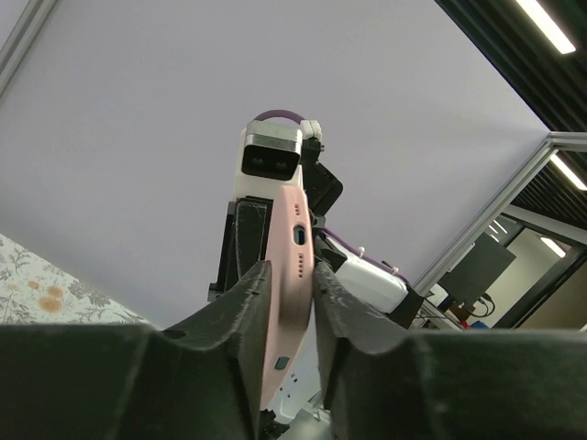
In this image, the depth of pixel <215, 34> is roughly 0.732 m.
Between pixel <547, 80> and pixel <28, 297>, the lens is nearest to pixel <28, 297>.
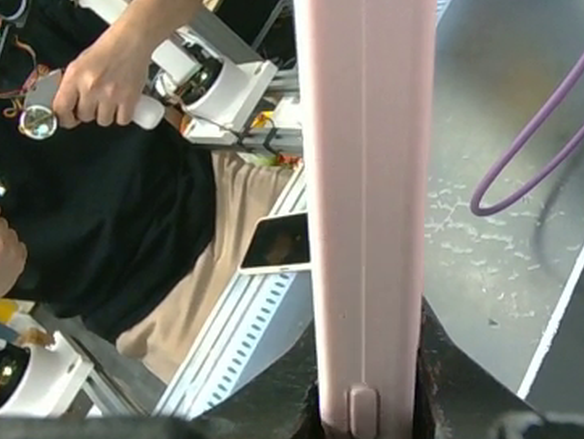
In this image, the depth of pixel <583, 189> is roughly 0.508 m.
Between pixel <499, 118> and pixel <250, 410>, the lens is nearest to pixel <250, 410>.
